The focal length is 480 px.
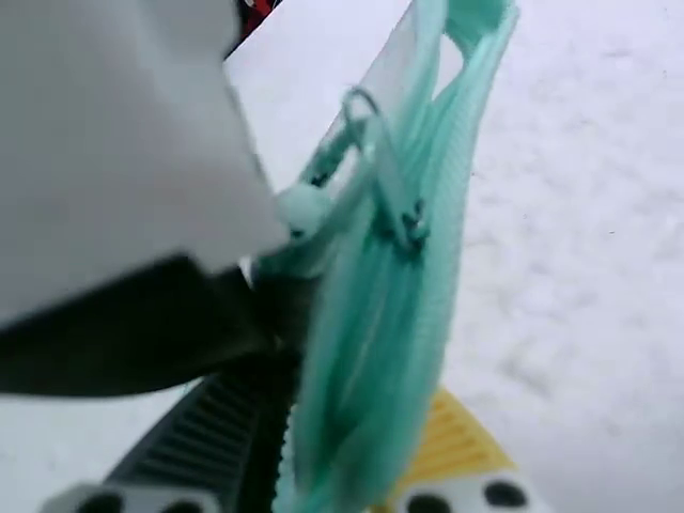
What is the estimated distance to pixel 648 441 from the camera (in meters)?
0.167

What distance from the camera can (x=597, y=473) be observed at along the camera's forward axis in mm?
168

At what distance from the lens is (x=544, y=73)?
1.009 feet

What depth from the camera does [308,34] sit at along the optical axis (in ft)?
1.697

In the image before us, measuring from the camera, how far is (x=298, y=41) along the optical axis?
20.36 inches

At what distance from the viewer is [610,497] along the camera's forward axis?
6.38 inches

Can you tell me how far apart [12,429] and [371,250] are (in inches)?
14.19

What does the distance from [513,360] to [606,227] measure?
0.078m

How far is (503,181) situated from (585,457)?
0.489ft

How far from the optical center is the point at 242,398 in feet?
0.323

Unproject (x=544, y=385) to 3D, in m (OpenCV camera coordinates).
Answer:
(0.081, 0.051, 0.194)

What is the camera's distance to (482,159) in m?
0.286

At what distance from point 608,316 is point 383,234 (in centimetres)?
14.4

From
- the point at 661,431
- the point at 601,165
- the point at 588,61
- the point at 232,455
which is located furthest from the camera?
the point at 588,61

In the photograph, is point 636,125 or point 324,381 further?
point 636,125

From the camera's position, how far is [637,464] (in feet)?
0.539

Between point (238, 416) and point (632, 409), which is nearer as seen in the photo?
point (238, 416)

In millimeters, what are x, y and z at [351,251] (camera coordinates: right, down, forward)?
(2, -1, 100)

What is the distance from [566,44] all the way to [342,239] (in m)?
0.292

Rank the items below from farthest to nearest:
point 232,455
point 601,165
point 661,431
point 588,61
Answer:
point 588,61 > point 601,165 > point 661,431 > point 232,455

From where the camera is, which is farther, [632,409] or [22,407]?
[22,407]

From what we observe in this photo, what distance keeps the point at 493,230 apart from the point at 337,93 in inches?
8.69

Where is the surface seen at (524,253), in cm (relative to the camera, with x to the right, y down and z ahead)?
(8.8, -0.2, 23.4)
